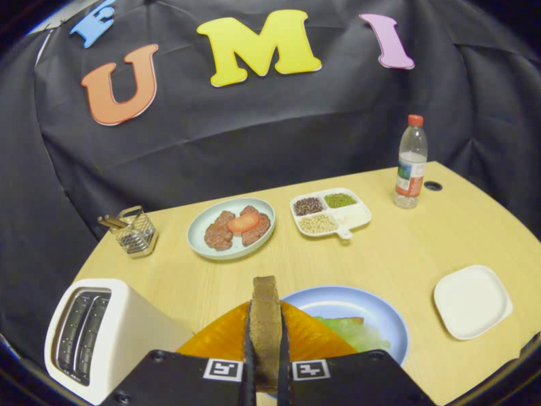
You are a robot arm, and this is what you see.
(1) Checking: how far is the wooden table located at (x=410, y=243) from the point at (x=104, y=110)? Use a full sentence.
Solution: distance from the wooden table located at (x=410, y=243) to the point at (x=104, y=110) is roughly 96.0 centimeters
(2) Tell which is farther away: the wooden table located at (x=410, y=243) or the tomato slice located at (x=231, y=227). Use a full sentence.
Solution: As for the wooden table located at (x=410, y=243) and the tomato slice located at (x=231, y=227), the farther away is the tomato slice.
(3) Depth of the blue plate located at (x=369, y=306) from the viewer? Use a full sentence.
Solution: The blue plate located at (x=369, y=306) appears at a camera distance of 22.8 centimeters.
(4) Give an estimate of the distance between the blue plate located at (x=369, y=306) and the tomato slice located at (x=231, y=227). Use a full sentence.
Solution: The vector from the blue plate located at (x=369, y=306) to the tomato slice located at (x=231, y=227) has a length of 31.9 centimeters.
